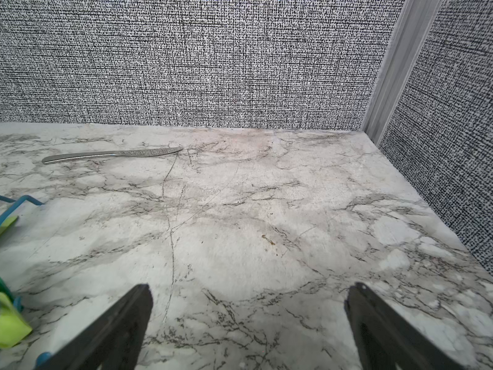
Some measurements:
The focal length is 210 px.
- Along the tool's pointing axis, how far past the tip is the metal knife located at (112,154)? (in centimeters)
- 29.2 centimeters
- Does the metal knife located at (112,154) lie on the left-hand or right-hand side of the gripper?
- left
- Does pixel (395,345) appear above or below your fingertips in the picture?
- below
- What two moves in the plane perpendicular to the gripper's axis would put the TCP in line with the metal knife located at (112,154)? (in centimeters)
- 25.1 centimeters to the left; 4.2 centimeters down
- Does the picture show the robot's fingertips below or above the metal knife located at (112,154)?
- below
